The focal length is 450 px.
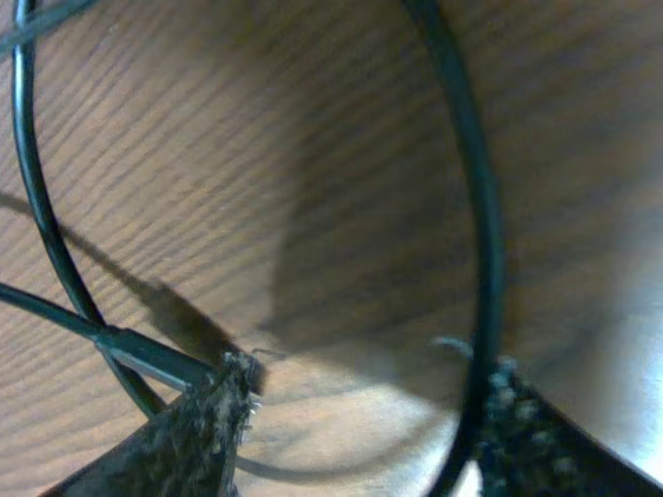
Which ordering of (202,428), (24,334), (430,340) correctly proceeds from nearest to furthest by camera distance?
(202,428) < (430,340) < (24,334)

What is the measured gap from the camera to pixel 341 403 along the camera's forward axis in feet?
0.374

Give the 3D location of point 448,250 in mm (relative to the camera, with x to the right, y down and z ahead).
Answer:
(24, 0, 92)

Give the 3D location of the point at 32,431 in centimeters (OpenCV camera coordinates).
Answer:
(-12.0, 7.3, 18.4)

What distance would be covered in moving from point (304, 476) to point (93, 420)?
0.086m

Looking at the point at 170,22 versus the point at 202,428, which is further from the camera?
the point at 170,22

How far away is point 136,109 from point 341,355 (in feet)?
0.271

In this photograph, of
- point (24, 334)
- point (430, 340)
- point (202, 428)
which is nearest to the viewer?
point (202, 428)

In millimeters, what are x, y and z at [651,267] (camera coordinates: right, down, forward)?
(57, 3, 77)

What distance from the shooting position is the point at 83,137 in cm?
12.9

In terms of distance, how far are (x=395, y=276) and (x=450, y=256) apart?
1.3cm

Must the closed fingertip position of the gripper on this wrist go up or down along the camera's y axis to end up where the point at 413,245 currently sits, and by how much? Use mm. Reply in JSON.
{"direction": "up", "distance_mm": 35}

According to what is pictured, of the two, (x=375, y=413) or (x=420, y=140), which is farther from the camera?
(x=375, y=413)

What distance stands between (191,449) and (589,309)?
0.076 meters

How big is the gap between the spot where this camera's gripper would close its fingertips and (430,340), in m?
0.023

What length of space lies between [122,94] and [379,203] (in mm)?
75

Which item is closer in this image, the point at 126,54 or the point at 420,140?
the point at 420,140

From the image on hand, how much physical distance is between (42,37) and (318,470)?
142mm

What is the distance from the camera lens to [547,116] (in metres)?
0.078

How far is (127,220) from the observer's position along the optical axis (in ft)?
0.426

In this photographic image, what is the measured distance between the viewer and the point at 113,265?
0.451 ft

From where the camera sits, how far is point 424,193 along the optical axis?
91mm

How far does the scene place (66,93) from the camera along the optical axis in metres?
0.127

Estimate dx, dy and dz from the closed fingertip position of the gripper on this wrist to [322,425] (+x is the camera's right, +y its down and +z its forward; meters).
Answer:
(-0.006, 0.012, 0.024)

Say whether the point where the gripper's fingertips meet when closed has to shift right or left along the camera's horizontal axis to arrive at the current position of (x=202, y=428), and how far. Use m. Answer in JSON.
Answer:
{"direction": "left", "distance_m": 0.026}

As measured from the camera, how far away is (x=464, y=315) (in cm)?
9.4

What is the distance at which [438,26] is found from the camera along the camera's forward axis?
82mm
